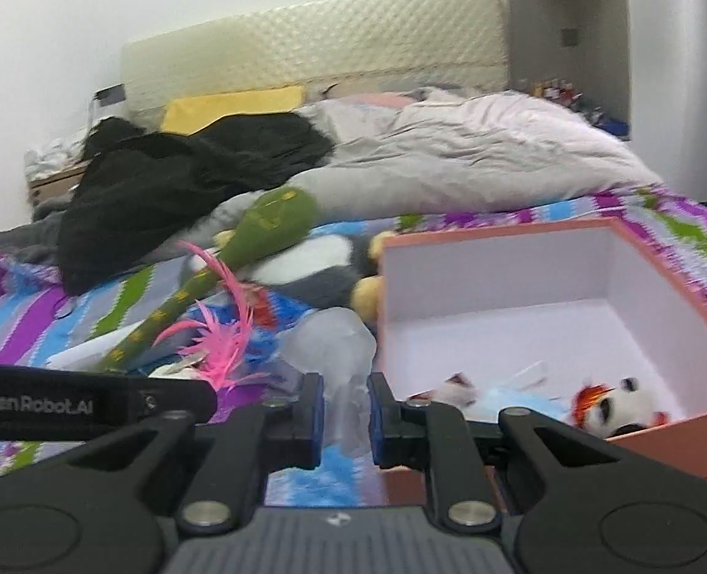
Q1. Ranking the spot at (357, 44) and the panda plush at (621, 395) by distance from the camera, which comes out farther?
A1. The spot at (357, 44), I'd say.

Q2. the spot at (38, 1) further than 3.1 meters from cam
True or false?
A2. False.

